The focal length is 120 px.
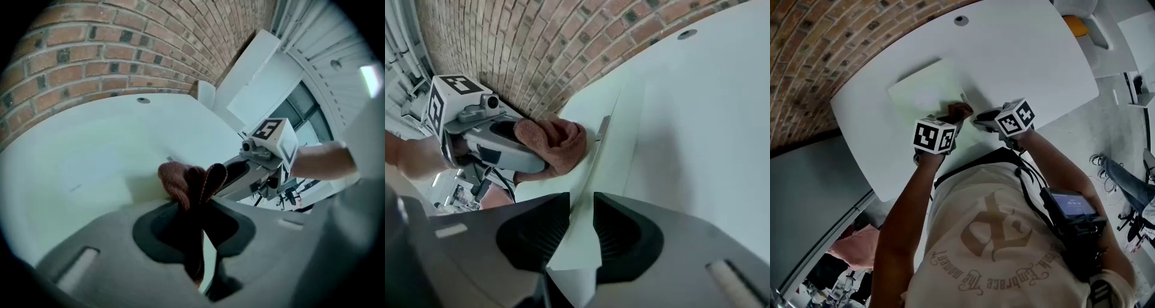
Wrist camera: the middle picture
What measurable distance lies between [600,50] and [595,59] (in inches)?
1.78

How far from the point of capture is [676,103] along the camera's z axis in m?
0.13

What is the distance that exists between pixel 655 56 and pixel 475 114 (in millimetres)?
401

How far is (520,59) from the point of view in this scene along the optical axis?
1.619 feet

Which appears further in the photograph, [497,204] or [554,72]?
[497,204]

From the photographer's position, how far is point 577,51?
37.8 cm

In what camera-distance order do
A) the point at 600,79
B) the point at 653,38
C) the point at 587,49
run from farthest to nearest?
the point at 600,79
the point at 587,49
the point at 653,38

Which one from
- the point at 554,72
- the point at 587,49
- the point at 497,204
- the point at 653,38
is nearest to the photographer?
the point at 653,38

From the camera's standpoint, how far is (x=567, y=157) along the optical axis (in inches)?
4.66

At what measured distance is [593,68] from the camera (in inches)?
16.76

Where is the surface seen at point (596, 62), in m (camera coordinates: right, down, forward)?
(0.075, -0.371, 0.397)

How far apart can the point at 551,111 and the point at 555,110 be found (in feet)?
0.15

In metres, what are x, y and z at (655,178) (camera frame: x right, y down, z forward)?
(0.085, 0.029, 0.116)

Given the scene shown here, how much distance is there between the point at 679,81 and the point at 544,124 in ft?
0.70

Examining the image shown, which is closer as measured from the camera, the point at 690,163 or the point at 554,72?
the point at 690,163

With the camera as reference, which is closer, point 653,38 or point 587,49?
point 653,38

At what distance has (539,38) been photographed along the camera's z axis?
1.178 feet

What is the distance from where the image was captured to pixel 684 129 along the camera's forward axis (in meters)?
0.11

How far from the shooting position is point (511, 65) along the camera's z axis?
0.55 m

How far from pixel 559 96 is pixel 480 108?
60.8 centimetres

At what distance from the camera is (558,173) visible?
13.8 cm

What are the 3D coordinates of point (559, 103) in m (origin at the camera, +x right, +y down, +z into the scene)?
(-0.122, -0.326, 0.732)

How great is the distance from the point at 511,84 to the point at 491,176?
0.68 m
